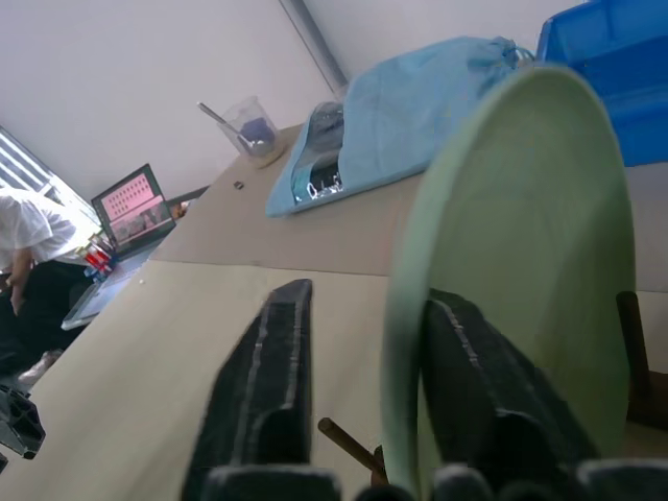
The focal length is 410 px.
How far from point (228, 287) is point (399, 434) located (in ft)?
1.492

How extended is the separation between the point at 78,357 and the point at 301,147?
46.3 centimetres

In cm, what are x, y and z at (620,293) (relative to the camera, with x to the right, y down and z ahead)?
(12.5, 1.9, 17.5)

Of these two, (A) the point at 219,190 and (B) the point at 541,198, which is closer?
(B) the point at 541,198

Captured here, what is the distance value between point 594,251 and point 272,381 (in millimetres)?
165

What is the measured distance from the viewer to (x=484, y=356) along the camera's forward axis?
0.067m

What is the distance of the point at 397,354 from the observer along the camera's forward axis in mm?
83

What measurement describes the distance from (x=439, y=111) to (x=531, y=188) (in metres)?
0.349

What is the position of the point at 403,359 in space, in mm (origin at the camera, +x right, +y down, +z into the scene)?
(15, 22, 82)

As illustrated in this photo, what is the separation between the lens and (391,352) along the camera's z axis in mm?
84

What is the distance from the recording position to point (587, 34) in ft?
1.443

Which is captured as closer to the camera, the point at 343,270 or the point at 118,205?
the point at 343,270

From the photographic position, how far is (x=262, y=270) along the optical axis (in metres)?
0.502

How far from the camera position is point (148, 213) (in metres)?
1.142

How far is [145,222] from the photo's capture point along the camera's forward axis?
1.158 m

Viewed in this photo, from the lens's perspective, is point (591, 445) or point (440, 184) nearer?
point (591, 445)

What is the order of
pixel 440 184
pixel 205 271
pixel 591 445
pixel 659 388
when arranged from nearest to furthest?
pixel 591 445 < pixel 440 184 < pixel 659 388 < pixel 205 271

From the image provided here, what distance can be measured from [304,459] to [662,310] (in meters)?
0.252

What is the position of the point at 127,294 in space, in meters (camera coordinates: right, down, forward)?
(-0.338, 0.075, 0.690)

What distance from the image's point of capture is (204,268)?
0.598 metres

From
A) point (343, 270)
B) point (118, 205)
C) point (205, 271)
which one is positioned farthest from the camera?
point (118, 205)

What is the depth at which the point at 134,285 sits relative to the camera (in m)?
0.707

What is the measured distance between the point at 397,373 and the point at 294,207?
0.473m
